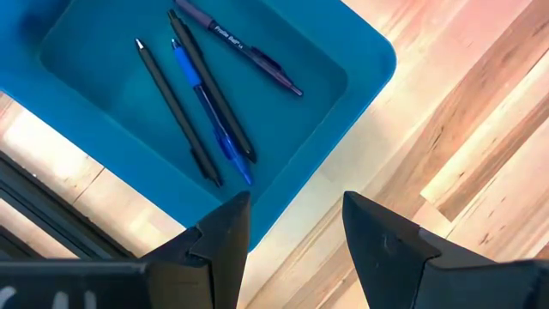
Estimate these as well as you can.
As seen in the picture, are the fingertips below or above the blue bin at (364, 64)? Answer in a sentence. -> In the picture, the fingertips are below the blue bin at (364, 64).
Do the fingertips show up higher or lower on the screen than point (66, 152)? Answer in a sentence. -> The fingertips are lower in the photo.
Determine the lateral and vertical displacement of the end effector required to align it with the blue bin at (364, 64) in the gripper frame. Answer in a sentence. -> You'd move 62 mm to the right and 49 mm up.
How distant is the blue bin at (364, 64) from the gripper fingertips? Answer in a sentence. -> I estimate 164 mm.
